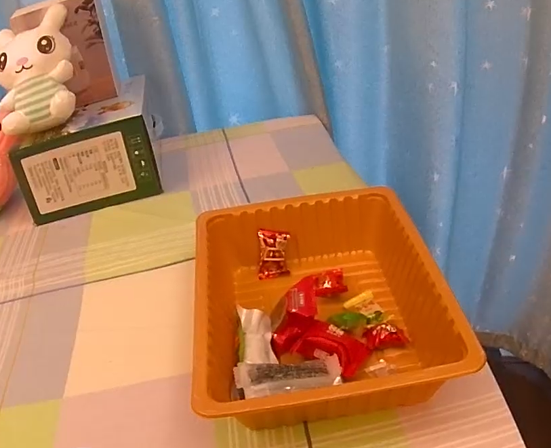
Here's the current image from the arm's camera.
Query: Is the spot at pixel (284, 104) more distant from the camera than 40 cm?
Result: Yep.
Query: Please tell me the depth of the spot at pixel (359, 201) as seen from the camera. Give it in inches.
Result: 22.1
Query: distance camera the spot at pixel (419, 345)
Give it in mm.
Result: 436
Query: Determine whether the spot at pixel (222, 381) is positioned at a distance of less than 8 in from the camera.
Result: Nope.
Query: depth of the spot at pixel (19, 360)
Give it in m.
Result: 0.485
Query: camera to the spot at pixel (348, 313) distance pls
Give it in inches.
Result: 18.5
